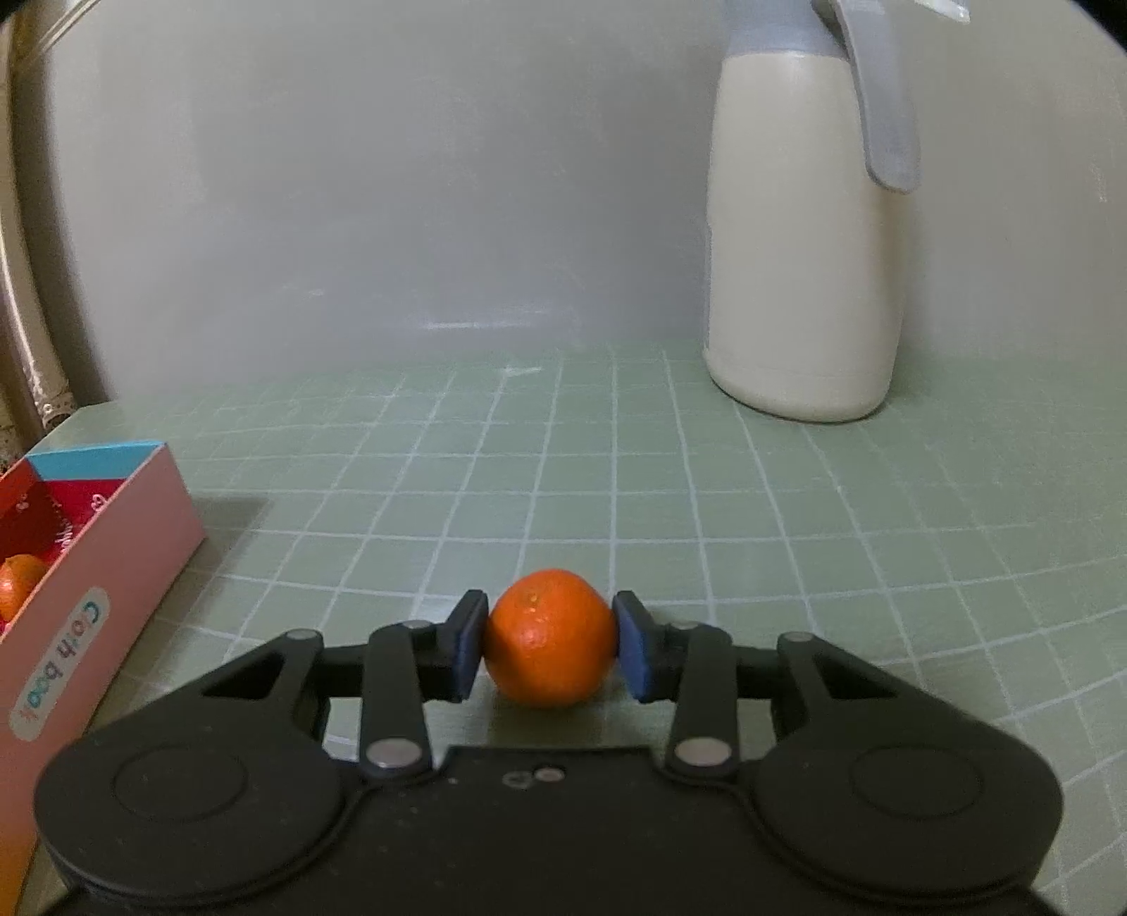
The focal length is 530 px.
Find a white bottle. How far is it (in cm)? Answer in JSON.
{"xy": [816, 144], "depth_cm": 18.8}
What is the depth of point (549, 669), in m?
0.115
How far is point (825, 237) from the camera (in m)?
0.212
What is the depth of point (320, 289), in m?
0.406
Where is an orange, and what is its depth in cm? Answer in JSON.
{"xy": [549, 647], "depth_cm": 11.5}
